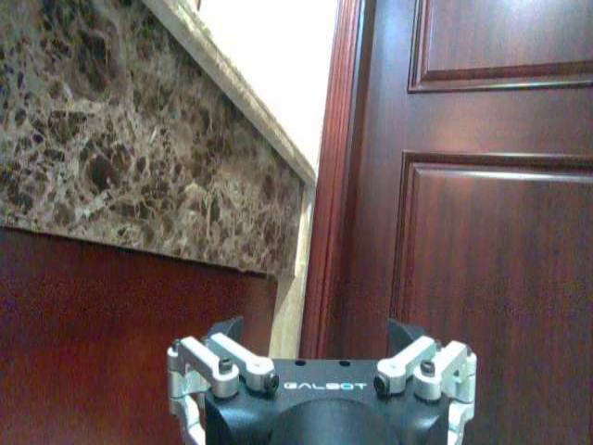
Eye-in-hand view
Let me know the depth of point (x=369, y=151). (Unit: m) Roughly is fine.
~0.82m
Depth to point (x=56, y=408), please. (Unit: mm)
~288mm
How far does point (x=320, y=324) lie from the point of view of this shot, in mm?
~681mm
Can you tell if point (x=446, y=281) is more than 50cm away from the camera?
yes
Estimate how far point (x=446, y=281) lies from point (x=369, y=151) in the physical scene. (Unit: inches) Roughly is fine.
~12in
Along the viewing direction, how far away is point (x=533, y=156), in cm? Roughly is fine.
~69cm
